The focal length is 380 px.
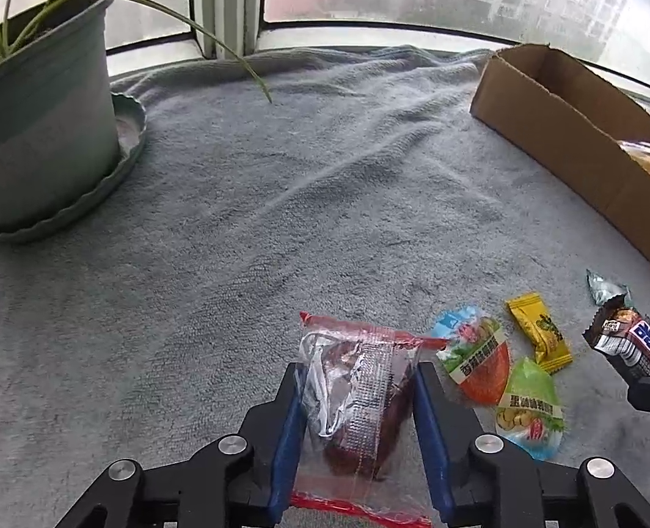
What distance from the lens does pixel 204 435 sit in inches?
5.46

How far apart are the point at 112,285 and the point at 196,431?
0.292 feet

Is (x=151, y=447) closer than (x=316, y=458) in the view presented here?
No

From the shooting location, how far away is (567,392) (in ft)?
0.519

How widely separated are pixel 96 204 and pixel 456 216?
224mm

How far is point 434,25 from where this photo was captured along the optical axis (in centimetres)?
37.0

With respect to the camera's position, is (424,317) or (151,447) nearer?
(151,447)

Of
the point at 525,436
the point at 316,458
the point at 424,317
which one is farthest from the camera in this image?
the point at 424,317

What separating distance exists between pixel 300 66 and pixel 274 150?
0.129 meters

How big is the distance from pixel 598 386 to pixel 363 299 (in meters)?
0.143

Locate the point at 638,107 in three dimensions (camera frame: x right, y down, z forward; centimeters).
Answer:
(33.6, -17.8, 27.6)

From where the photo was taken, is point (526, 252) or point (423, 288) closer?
point (423, 288)

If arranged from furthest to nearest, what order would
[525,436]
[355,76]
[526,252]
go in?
[355,76] > [526,252] > [525,436]

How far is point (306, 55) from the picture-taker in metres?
0.315

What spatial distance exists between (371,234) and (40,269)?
197 mm

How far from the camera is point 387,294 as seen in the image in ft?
0.609

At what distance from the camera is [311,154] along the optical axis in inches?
9.51

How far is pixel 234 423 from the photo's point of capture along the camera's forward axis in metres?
0.143

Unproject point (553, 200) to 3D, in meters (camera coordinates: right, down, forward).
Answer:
(0.172, -0.050, 0.245)

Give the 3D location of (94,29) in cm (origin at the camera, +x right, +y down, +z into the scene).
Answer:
(-12.7, -12.6, 14.5)

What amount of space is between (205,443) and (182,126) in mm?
217

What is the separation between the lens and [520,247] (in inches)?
8.34

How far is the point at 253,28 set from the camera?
0.968 feet
